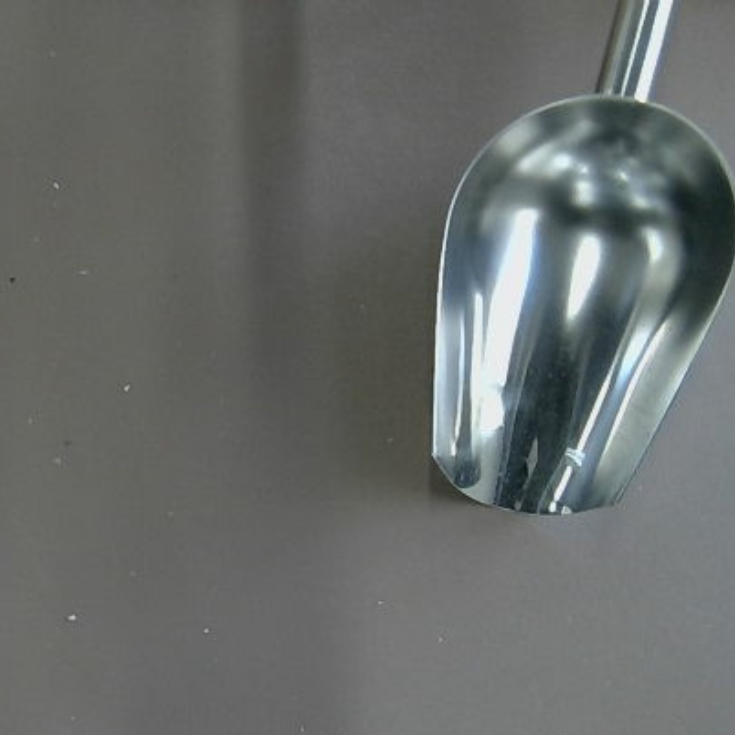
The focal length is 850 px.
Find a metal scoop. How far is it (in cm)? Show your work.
Pixel: (591, 242)
Opposite edges: (465, 492), (658, 106)
Span in pixels = √((658 − 465)² + (492 − 106)²) = 432 px
Real span ≈ 14.6 cm
Distance from the camera = focal length × real span ÷ span in pixels = 850 × 14.6 ÷ 432 = 28.7 cm
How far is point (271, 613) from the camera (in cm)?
33.3
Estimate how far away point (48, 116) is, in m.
0.357
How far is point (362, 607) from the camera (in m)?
0.329
